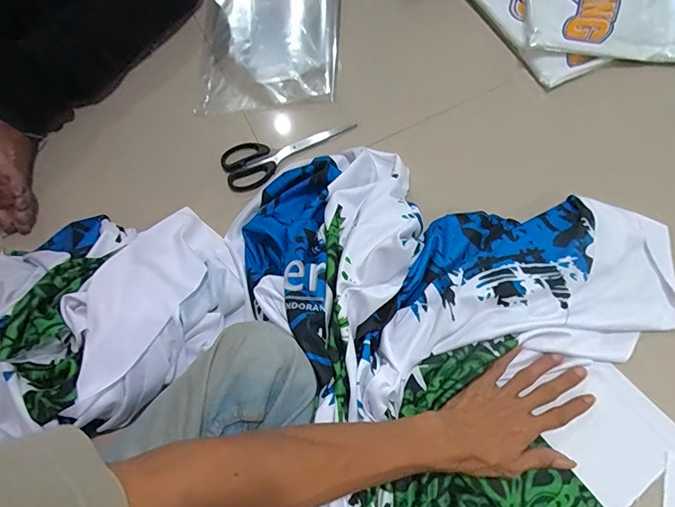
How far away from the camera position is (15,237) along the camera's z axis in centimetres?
68.6

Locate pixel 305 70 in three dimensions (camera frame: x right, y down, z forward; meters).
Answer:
(-0.055, -0.318, 0.741)

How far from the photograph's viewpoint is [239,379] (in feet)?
1.256

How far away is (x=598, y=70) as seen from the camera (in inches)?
26.37

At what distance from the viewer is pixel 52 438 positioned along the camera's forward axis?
0.784ft

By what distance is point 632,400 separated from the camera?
1.487 ft

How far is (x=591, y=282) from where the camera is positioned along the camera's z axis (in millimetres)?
502

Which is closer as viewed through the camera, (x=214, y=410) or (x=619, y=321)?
(x=214, y=410)

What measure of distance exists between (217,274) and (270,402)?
208 mm

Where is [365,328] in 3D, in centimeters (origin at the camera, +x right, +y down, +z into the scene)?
(3.1, 8.3, 47.4)

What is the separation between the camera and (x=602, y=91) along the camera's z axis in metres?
0.658

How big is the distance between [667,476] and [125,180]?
0.999 meters

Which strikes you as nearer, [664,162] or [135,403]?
[135,403]

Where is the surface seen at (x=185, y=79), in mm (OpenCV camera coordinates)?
(-294, -336, 824)

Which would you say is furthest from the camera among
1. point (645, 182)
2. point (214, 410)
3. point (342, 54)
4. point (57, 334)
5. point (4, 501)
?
point (342, 54)

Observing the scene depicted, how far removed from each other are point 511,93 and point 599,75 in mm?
139

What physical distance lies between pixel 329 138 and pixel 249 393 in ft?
1.366

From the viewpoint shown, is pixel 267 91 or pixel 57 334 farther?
pixel 267 91

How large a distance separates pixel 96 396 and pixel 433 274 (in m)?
0.379

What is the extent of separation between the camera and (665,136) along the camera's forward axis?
0.636 meters

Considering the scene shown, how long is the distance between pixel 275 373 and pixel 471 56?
1.998ft

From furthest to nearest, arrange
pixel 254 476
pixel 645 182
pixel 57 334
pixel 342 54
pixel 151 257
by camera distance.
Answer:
pixel 342 54 > pixel 645 182 > pixel 151 257 > pixel 57 334 > pixel 254 476

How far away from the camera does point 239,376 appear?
0.384 m
